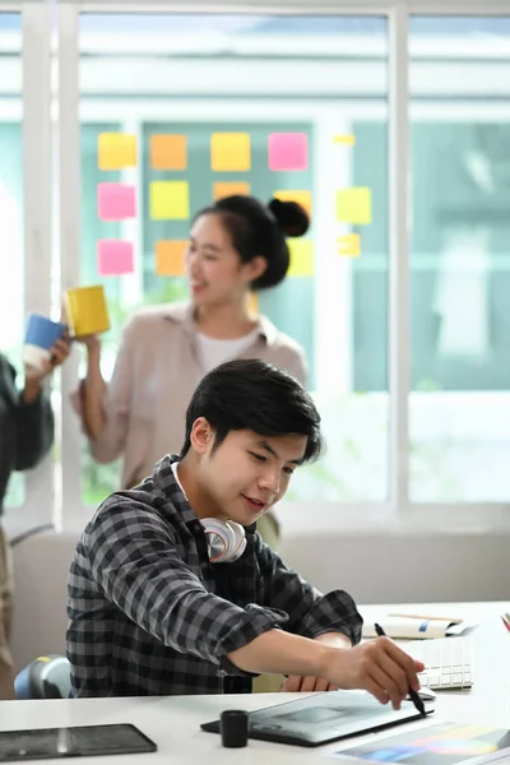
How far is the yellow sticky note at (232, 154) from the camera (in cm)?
700.6
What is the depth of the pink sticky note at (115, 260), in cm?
695.7
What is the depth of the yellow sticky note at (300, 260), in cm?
709.6
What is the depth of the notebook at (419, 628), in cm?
403.2
